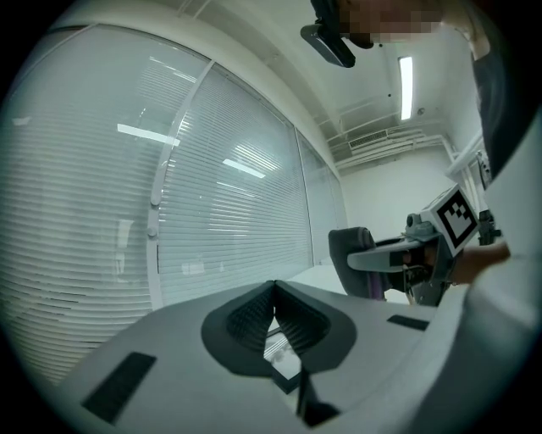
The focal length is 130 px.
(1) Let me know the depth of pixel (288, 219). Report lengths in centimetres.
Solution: 84.9 cm
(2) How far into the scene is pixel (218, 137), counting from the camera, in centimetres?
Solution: 53.4 cm
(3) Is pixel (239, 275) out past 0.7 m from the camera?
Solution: no
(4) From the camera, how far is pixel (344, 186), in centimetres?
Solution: 283.0 cm
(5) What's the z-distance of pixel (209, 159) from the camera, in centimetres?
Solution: 49.1 cm
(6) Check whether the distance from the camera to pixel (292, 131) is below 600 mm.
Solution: no
